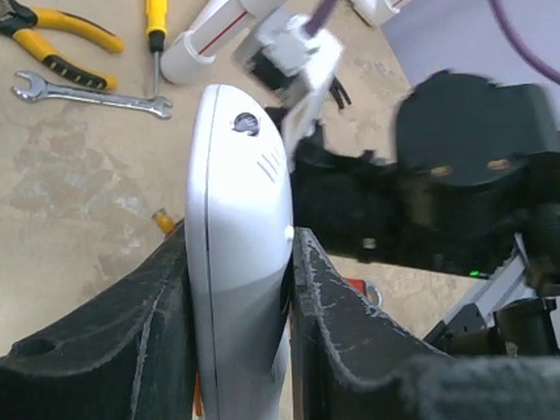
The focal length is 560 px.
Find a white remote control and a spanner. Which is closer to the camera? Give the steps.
White remote control: at (236, 192), depth ≈ 9.8 cm
Spanner: at (87, 98), depth ≈ 44.2 cm
Comparison: 9.8 < 44.2
Closer: white remote control
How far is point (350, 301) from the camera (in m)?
0.094
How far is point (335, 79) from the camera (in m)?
0.686
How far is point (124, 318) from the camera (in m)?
0.084
